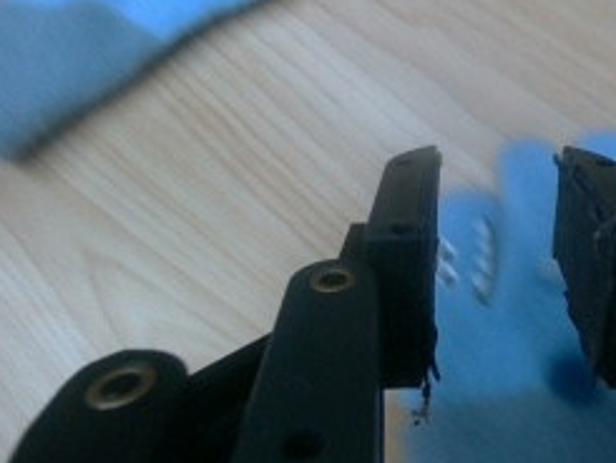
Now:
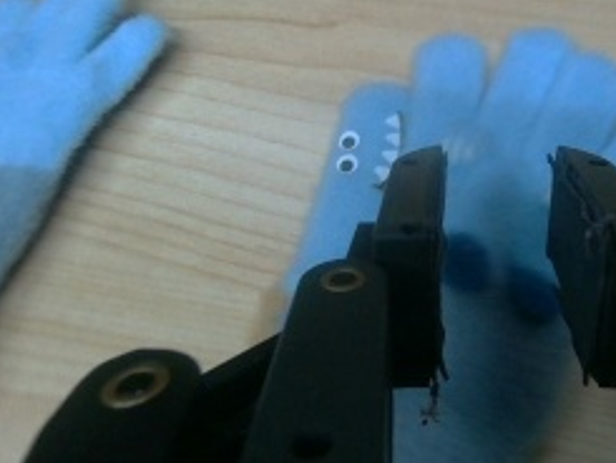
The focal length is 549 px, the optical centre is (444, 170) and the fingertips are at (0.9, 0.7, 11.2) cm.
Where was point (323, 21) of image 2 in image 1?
[410, 16]
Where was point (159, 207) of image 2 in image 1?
[222, 103]
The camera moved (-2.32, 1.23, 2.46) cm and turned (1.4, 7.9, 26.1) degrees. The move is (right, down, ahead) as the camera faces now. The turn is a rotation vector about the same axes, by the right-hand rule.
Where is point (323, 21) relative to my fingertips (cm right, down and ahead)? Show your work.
In image 1: (410, 16)
Lens distortion: small
Without the rotation = (410, 16) rotated by (-1.4, -7.9, -26.1) degrees = (273, 74)
Parallax in y = 74 - 21 = 53 px
Pixels from centre = 74 - 170 = -96 px
Depth = (focal length * move down - pixels from centre * move ahead) / parallax = (549 * 1.23 - (-96) * 2.46) / 53 = (675.27 - (-236.16)) / 53 = 911.43 / 53 = 17.2 cm
Right of the camera = (x - centre x) * depth / focal length = (323 - 444) * 17.2 / 549 = -3.8 cm
Down from the camera = (y - centre y) * depth / focal length = (21 - 170) * 17.2 / 549 = -4.7 cm
Offset = (right, down, depth) - fingertips = (-3.8, -4.7, 17.2) - (0.9, 0.7, 11.2) = (-4.7, -5.4, 6.0) cm
Between the fingers? no
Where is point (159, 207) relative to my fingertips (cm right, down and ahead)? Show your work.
In image 1: (222, 103)
Lens distortion: small
Without the rotation = (222, 103) rotated by (-1.4, -7.9, -26.1) degrees = (126, 241)
Parallax in y = 241 - 207 = 34 px
Pixels from centre = 241 - 170 = 71 px
Depth = (focal length * move down - pixels from centre * move ahead) / parallax = (549 * 1.23 - 71 * 2.46) / 34 = (675.27 - 174.66) / 34 = 500.61 / 34 = 14.7 cm
Right of the camera = (x - centre x) * depth / focal length = (159 - 444) * 14.7 / 549 = -7.6 cm
Down from the camera = (y - centre y) * depth / focal length = (207 - 170) * 14.7 / 549 = 1.0 cm
Offset = (right, down, depth) - fingertips = (-7.6, 1.0, 14.7) - (0.9, 0.7, 11.2) = (-8.5, 0.3, 3.5) cm
Between the fingers? no
